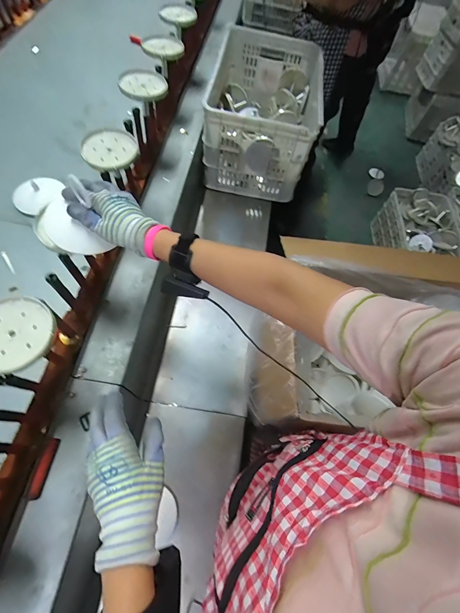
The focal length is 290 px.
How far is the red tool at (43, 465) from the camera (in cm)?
50.1
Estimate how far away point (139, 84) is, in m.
0.68
